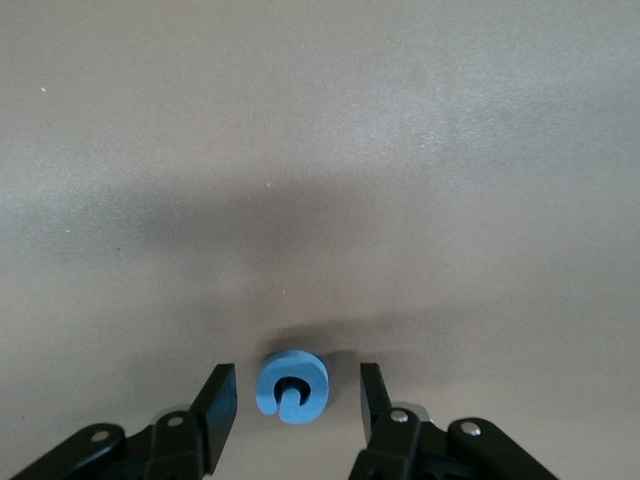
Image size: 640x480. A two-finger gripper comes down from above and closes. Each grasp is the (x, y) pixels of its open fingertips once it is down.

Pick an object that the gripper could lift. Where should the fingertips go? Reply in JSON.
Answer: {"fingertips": [[233, 373], [351, 393]]}

